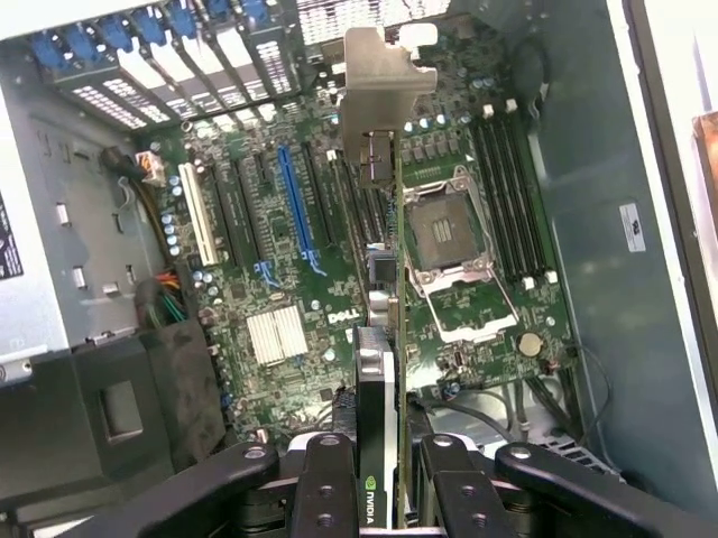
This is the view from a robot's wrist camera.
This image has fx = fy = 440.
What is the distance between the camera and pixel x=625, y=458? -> ~14 in
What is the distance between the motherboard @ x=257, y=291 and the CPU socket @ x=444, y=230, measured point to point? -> ~7 in
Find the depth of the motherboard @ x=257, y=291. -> ~15 in
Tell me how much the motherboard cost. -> Can't tell from the photo.
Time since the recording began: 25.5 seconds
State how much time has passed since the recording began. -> 25.5 seconds
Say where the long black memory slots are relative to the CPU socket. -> The long black memory slots are next to the CPU socket, on its right.
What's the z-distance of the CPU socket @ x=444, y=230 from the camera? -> ~15 in
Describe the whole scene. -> A black gripper holds a graphics card edge-on above a green motherboard inside an open metal computer case. The board has several expansion slots, a CPU socket, memory slots and a pale heatsink. Blue parts line the top left of the case, and a large black plastic part sits at the lower left.
